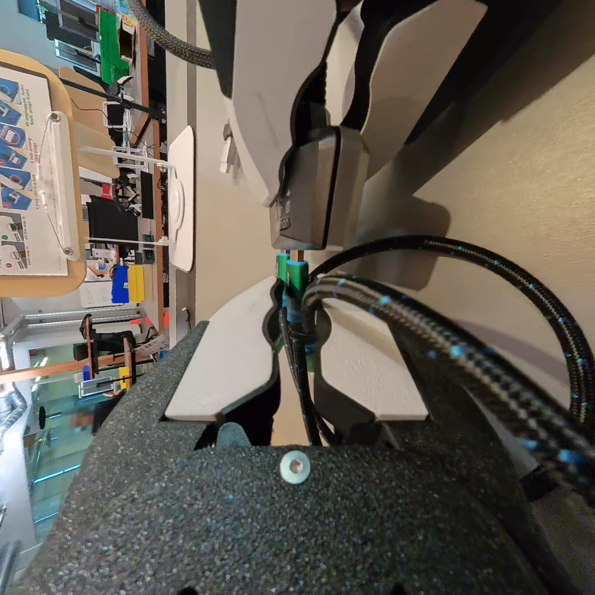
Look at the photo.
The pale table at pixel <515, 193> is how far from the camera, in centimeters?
Approximately 10 cm
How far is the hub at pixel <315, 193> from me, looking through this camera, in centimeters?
Approximately 9 cm
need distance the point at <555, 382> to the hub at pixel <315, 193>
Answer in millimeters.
Approximately 111 mm
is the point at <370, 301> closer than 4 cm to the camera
No
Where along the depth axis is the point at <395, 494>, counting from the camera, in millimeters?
Approximately 46 mm
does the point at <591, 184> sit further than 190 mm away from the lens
No
